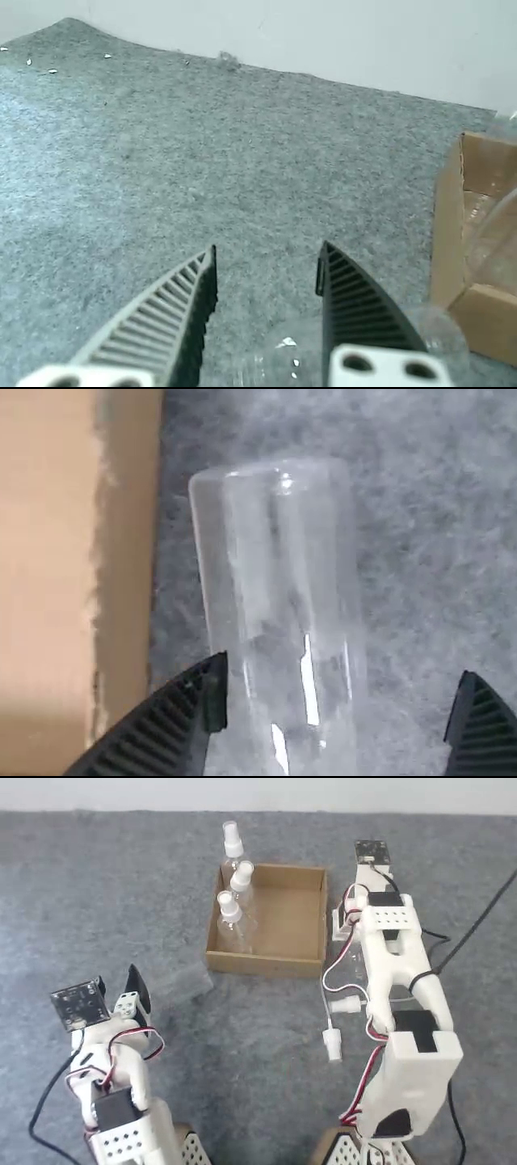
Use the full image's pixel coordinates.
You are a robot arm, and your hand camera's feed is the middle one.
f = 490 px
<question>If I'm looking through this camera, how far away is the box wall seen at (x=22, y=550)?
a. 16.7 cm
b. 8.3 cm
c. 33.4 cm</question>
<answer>a</answer>
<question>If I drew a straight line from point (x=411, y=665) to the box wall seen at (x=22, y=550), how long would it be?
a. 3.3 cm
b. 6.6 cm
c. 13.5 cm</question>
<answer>c</answer>
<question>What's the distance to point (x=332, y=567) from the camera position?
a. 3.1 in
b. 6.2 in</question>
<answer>b</answer>
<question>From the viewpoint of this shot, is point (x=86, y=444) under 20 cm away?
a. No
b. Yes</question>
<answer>b</answer>
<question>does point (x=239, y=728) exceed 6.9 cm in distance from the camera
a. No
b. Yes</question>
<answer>b</answer>
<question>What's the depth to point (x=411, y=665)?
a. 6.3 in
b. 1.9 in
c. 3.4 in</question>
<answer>a</answer>
